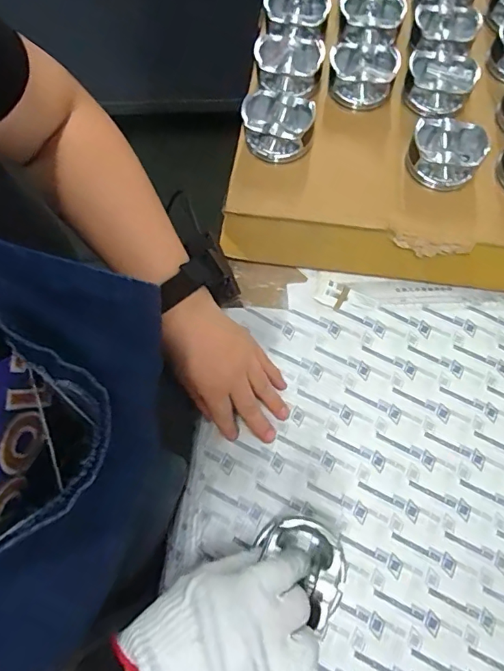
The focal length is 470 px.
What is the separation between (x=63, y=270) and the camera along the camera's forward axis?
23.5cm

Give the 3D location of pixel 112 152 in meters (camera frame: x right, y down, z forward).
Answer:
(-0.114, -0.153, 0.381)

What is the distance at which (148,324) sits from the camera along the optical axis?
28.5 cm

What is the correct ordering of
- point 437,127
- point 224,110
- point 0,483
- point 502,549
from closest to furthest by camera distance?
point 0,483 < point 502,549 < point 437,127 < point 224,110

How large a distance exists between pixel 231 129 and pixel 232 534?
3.616 feet

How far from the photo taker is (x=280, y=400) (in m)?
0.454

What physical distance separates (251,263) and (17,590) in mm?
351

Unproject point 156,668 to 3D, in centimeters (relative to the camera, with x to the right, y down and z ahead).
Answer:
(-5.5, 19.5, 31.6)

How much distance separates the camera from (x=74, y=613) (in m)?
0.291

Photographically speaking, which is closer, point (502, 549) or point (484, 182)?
point (502, 549)

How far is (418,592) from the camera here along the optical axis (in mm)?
416

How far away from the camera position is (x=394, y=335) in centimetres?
47.0

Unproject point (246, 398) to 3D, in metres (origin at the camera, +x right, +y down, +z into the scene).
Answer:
(-0.003, 0.053, 0.426)

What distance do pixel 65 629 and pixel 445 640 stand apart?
0.299m

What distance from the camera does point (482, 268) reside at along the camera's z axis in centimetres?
48.8

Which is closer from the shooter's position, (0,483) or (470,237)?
(0,483)

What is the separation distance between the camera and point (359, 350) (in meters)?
0.468

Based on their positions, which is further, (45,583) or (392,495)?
(392,495)

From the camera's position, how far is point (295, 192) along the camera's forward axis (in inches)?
20.91

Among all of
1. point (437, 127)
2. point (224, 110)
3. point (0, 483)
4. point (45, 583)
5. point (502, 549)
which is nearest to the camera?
point (0, 483)

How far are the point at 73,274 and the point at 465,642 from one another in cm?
41.9

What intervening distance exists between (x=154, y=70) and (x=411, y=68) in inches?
35.26

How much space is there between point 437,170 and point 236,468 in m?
0.376
